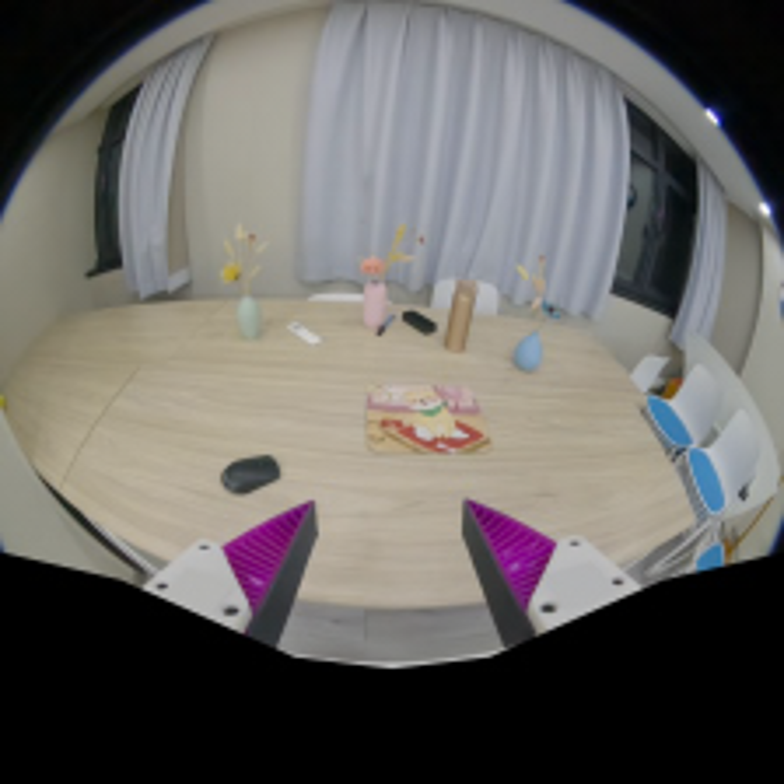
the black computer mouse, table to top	3 centimetres
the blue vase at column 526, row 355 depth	82 centimetres
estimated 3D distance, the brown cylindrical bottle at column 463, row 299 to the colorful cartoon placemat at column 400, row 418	38 centimetres
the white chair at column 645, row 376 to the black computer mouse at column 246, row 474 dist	180 centimetres
